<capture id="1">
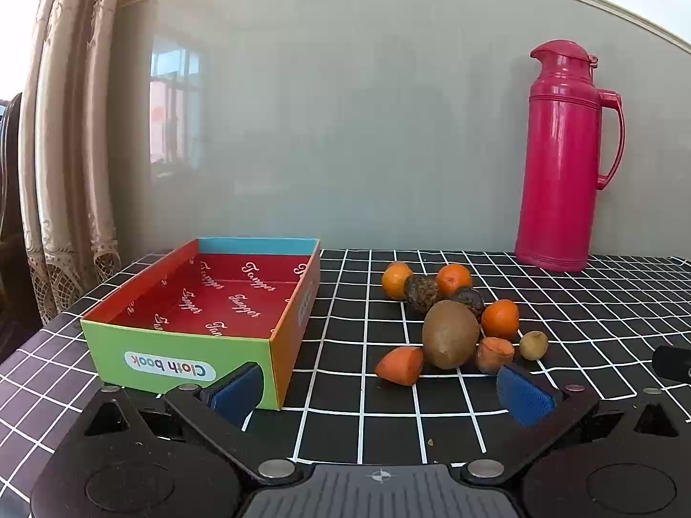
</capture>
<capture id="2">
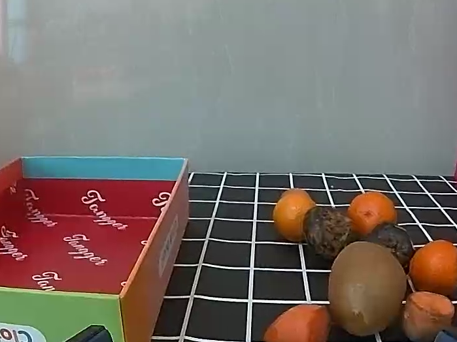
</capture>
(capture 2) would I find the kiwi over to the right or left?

right

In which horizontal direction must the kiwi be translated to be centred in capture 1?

left

